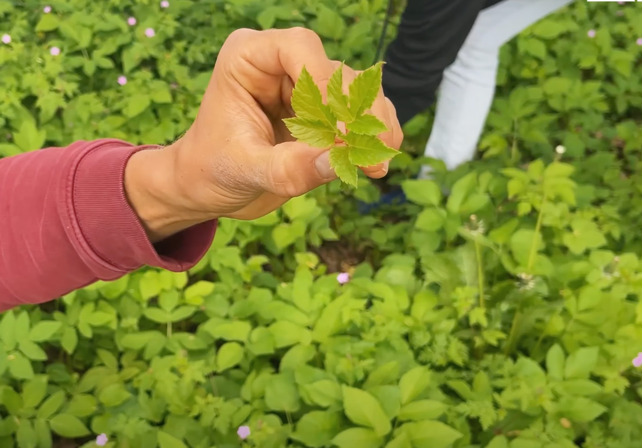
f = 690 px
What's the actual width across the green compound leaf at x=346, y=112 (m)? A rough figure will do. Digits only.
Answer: 0.05
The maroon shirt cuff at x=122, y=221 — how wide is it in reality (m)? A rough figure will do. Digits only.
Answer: 0.09
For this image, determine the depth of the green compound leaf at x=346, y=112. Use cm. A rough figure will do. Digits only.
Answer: 30
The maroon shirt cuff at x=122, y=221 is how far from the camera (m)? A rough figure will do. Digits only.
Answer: 0.40
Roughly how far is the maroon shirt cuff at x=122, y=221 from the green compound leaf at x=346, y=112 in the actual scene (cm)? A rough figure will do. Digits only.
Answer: 17
